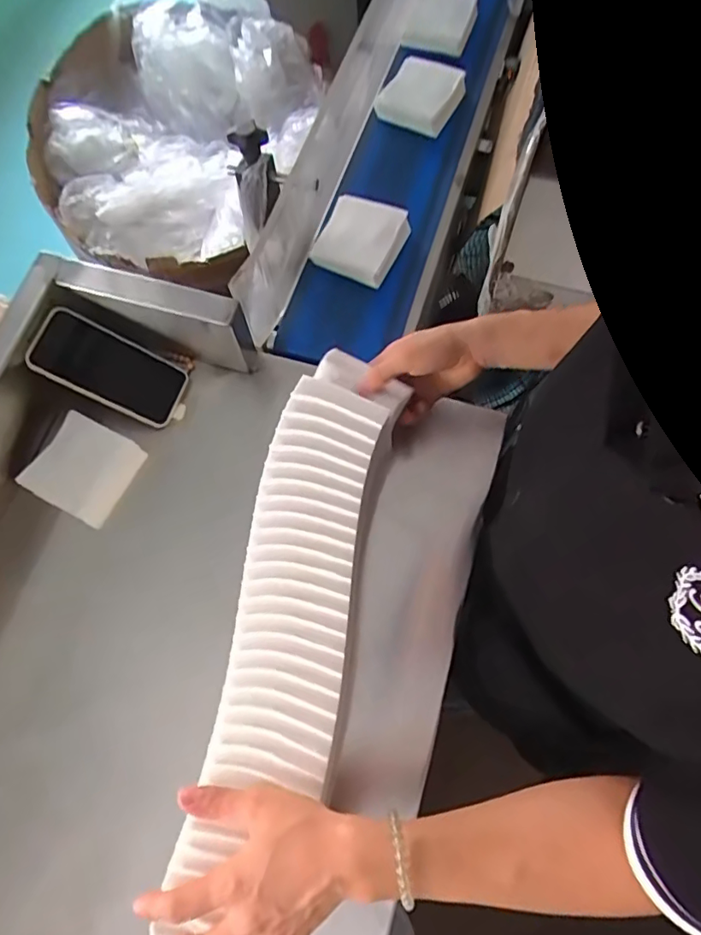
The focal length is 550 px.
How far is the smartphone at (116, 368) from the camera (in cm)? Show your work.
Edges: (32, 341), (182, 416)
True size parallel to the image plane ≈ 18.4 cm
Size in pixels = sqrt((182 - 32)^2 + (416 - 341)^2) = 168 px
Distance = focal length * true size / size in pixels = 550 * 18.4 / 168 = 60.2 cm
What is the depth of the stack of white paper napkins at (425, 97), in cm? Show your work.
Edges: (388, 83), (457, 107)
True size parallel to the image plane ≈ 9.8 cm
Size in pixels = sqrt((457 - 388)^2 + (107 - 83)^2) = 73 px
Distance = focal length * true size / size in pixels = 550 * 9.8 / 73 = 73.8 cm
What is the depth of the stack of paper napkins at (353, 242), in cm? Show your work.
Edges: (380, 202), (343, 277)
True size parallel to the image plane ≈ 10.1 cm
Size in pixels = sqrt((380 - 343)^2 + (277 - 202)^2) = 84 px
Distance = focal length * true size / size in pixels = 550 * 10.1 / 84 = 66.1 cm
